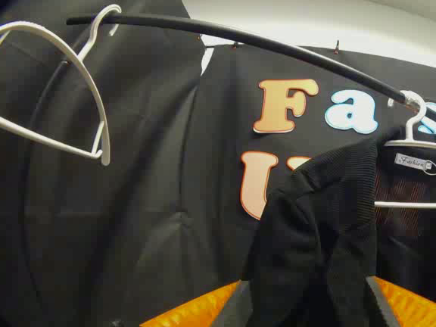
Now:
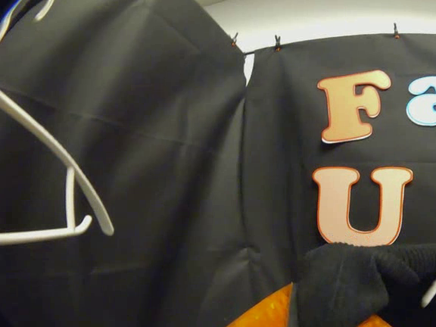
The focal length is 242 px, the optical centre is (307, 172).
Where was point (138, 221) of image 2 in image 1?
[102, 176]
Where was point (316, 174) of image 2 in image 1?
[244, 156]
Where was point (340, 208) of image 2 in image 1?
[259, 186]
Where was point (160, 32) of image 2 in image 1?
[145, 23]
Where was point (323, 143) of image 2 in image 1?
[254, 132]
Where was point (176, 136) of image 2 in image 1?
[140, 112]
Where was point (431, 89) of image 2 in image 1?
[350, 100]
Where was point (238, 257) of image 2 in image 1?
[173, 219]
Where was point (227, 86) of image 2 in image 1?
[185, 75]
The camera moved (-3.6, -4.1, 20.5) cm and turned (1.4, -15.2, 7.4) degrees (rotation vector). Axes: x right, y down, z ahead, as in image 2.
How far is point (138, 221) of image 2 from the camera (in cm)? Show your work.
Match in image 1: (102, 176)
Lens distortion: too large to triangulate
Estimated depth ≈ 49.4 cm
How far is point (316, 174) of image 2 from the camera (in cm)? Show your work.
Match in image 1: (244, 156)
Lens distortion: small
With the camera's turn undone = (244, 156) rotated by (-1.4, 15.2, -7.4) degrees = (308, 166)
Parallax in x = 308 - 316 = -8 px, too small to triangulate
Estimated depth ≈ 82.8 cm
